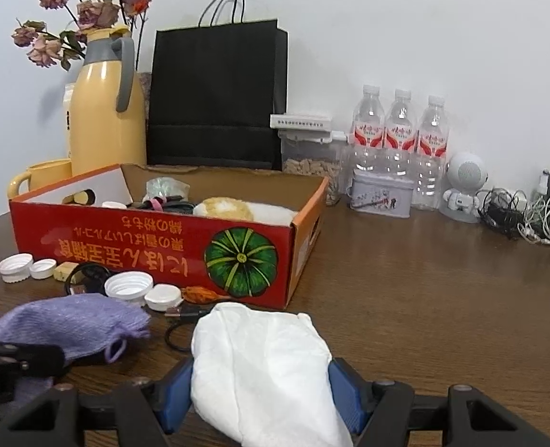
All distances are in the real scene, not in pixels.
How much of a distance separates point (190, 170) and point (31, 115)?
72.1 centimetres

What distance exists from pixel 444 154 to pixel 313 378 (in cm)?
59.9

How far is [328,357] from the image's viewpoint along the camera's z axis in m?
0.142

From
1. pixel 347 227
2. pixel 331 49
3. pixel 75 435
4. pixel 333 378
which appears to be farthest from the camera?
pixel 331 49

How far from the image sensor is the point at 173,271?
289mm

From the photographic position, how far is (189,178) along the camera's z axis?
1.668 feet

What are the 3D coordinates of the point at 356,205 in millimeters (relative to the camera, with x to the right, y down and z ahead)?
(138, -33, 590)

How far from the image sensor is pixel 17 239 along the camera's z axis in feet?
1.097

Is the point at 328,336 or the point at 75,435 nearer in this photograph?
the point at 75,435

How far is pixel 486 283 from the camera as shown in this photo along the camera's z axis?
353mm

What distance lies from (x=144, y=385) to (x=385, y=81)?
27.47 inches

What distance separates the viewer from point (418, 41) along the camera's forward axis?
0.605m

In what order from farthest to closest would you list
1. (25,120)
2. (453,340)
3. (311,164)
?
(25,120), (311,164), (453,340)

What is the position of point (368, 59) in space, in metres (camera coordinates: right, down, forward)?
(0.184, -0.333, 0.640)

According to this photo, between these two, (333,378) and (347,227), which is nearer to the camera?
(333,378)

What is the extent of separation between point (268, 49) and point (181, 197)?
1.023 feet

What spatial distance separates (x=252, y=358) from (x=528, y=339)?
0.878 ft

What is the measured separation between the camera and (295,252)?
26.9 centimetres

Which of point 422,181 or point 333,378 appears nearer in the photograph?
point 333,378

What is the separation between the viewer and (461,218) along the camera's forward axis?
618 mm

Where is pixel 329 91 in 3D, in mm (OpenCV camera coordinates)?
(108, -268, 678)

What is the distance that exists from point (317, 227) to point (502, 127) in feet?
1.687

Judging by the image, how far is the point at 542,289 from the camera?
13.76 inches
